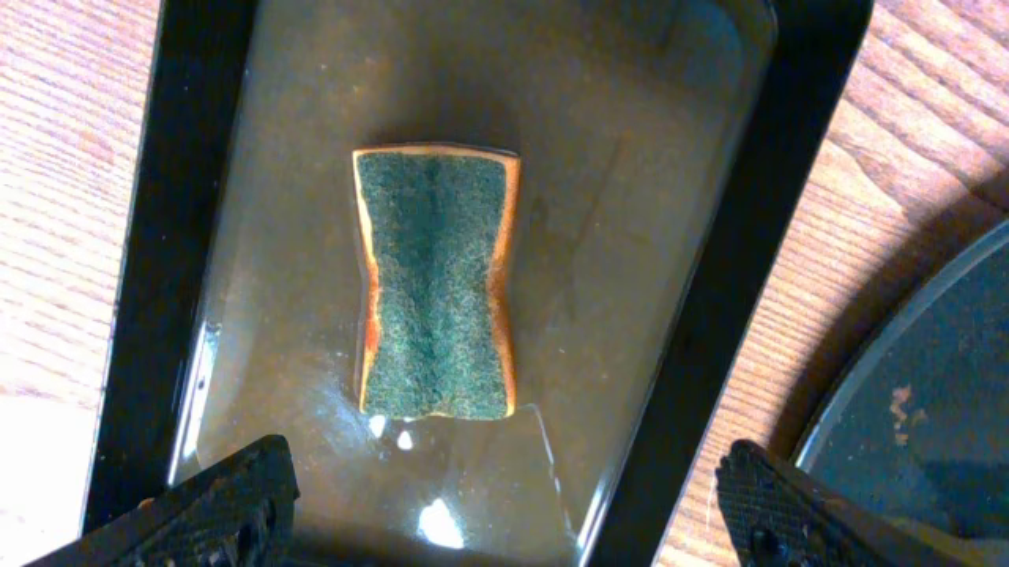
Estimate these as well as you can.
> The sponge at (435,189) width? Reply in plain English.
Side to side, the width of the sponge at (435,189) is about 45 mm.
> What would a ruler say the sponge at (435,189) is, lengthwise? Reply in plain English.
Along its longest axis, the sponge at (435,189) measures 91 mm.
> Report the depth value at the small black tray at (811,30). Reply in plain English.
Relative to the camera, the small black tray at (811,30) sits at a depth of 164 mm.
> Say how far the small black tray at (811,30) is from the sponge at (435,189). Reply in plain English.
The distance from the small black tray at (811,30) to the sponge at (435,189) is 132 mm.
